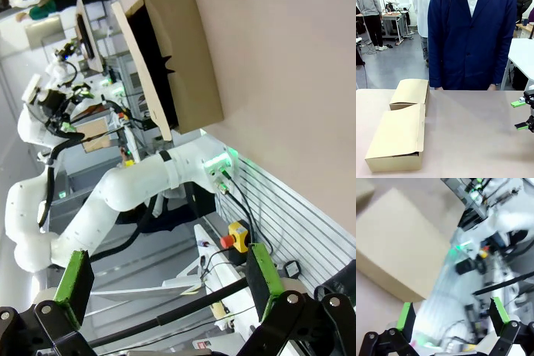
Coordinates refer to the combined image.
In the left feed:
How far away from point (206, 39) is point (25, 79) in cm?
549.9

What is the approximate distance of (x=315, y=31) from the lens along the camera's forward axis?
0.227 metres

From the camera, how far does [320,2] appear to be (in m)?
0.201

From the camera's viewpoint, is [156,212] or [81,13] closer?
[81,13]

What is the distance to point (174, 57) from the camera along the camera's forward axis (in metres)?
0.421

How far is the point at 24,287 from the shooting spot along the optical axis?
2964mm

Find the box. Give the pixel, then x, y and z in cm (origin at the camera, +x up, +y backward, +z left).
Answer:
(174, 61), at (18.5, -42.3, 0.3)

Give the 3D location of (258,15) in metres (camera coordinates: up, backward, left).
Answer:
(0.194, -0.291, -0.100)

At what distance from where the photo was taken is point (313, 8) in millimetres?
213

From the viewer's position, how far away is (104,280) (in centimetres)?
397.6

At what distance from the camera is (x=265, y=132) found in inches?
15.27

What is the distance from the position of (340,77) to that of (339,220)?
0.164m

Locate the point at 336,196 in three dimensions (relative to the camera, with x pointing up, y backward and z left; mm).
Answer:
(-20, -291, -185)

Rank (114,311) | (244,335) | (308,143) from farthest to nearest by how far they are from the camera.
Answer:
(114,311) > (244,335) > (308,143)

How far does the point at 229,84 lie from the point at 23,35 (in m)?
5.617

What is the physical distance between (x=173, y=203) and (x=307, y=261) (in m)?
2.545

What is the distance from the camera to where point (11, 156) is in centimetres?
398.6

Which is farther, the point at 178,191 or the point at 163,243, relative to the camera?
the point at 163,243
